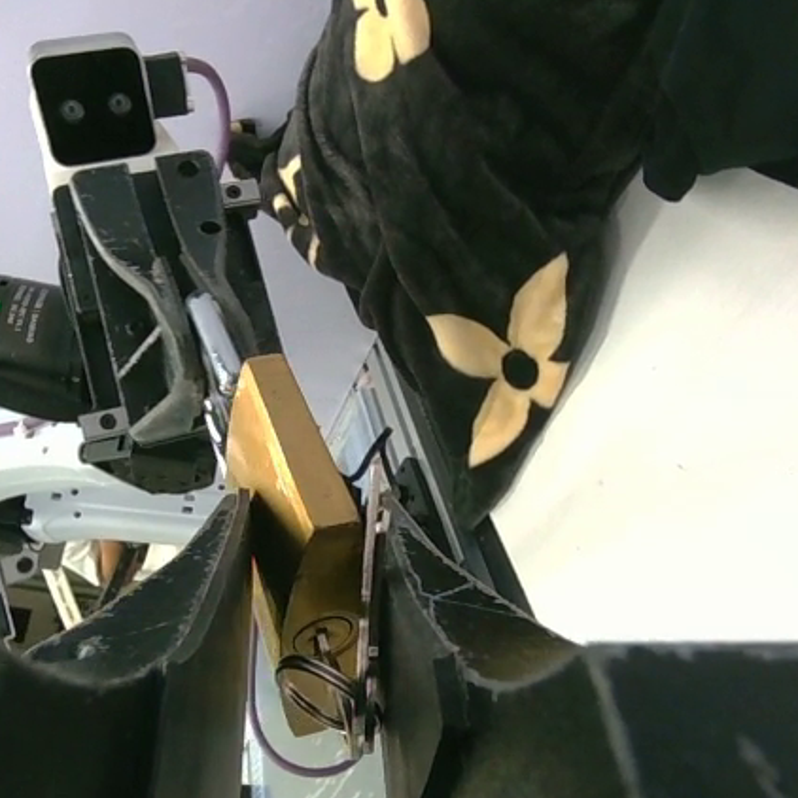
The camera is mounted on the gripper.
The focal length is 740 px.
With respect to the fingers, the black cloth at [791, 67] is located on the right.
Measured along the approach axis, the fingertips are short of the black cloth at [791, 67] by 23.2 centimeters.
